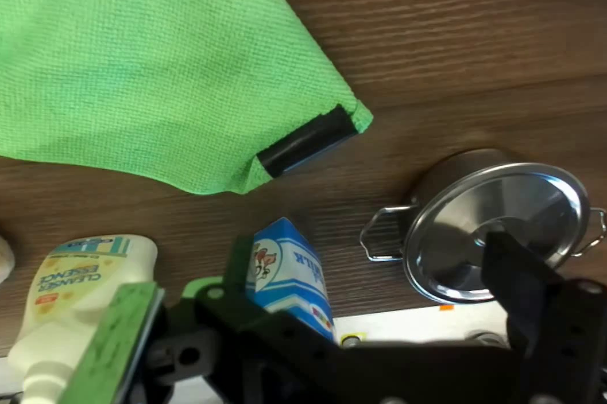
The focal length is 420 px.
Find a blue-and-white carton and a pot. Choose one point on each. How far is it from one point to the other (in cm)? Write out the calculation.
Blue-and-white carton: pixel (285, 283), depth ≈ 21.0 cm
Pot: pixel (484, 193), depth ≈ 22.6 cm
Difference across the image ≈ 11.6 cm
Depth difference = 22.6 − 21.0 = 1.6 cm
Total distance = √(difference across the image² + depth difference²) = √(11.6² + 1.6²) = 11.7 cm
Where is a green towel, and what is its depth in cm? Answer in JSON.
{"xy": [150, 86], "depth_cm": 20.3}
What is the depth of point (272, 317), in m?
0.096
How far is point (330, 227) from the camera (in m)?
0.268
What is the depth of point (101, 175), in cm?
23.9
